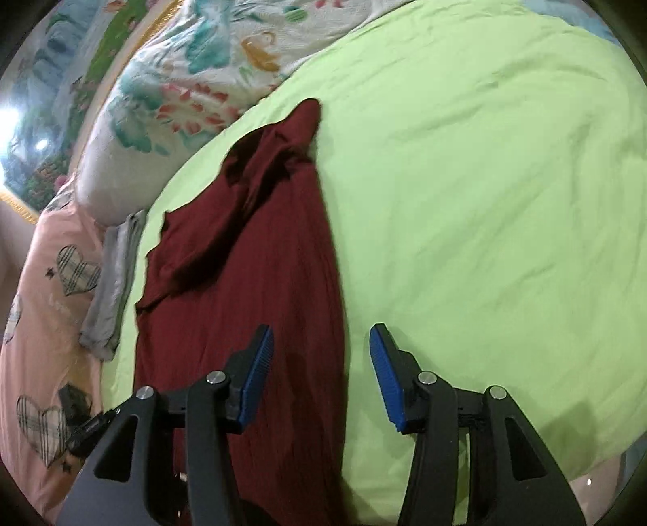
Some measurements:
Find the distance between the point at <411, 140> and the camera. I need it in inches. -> approx. 7.2 in
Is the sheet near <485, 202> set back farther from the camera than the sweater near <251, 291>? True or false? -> false
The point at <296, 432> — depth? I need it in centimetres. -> approx. 11.9 cm
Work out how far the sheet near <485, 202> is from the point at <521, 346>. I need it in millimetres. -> approx. 84 mm
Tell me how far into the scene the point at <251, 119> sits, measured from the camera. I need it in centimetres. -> approx. 47.7 cm
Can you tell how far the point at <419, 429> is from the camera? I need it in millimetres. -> approx. 63 mm
